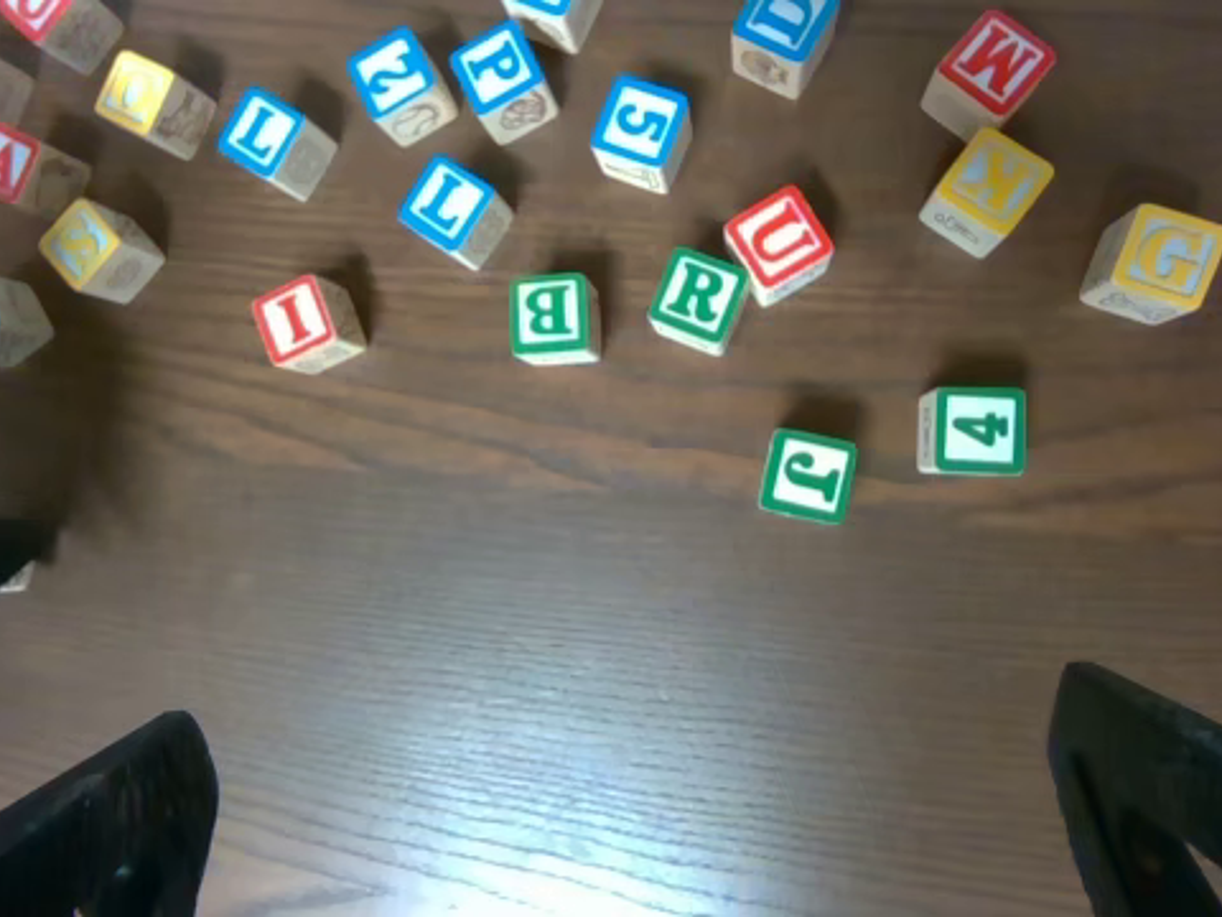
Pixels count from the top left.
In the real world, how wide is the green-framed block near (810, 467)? 30 mm
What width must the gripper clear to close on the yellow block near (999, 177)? 30 mm
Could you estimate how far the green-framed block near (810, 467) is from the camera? 298 mm
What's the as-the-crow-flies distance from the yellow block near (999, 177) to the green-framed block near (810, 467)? 122 mm
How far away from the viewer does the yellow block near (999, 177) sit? 290 mm
